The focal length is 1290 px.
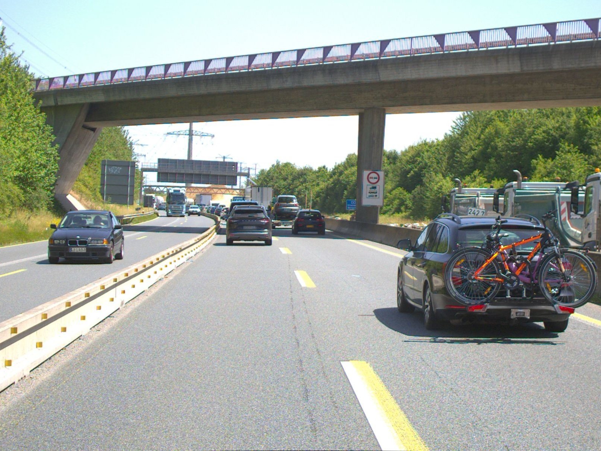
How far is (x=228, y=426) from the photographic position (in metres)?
8.93

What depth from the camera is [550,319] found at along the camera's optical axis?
14082mm

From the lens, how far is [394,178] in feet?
235

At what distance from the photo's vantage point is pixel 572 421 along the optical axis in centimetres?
929

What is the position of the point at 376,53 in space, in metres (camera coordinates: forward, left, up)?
(68.97, -4.10, 9.16)

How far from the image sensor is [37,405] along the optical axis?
9.73 m

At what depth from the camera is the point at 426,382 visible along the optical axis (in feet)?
36.9

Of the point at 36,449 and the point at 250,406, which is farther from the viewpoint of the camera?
the point at 250,406

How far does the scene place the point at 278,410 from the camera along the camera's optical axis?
9557 mm

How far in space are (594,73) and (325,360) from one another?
50803mm

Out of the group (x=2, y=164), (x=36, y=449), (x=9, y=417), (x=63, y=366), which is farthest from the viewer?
(x=2, y=164)

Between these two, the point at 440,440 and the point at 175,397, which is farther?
the point at 175,397

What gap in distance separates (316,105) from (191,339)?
64.5 m

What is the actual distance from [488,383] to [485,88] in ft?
186

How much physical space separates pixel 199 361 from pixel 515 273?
373 centimetres

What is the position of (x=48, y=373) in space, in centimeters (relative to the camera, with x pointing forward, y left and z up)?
(1150, 225, -131)

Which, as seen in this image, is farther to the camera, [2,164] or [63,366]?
[2,164]

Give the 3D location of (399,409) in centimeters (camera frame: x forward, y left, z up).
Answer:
(977, -75, -139)

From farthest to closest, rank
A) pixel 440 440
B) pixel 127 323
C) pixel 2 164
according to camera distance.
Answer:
1. pixel 2 164
2. pixel 127 323
3. pixel 440 440

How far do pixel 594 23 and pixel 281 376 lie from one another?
158 ft

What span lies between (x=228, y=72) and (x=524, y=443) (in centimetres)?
7210

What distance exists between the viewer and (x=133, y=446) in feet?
26.7

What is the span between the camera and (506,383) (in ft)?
37.2
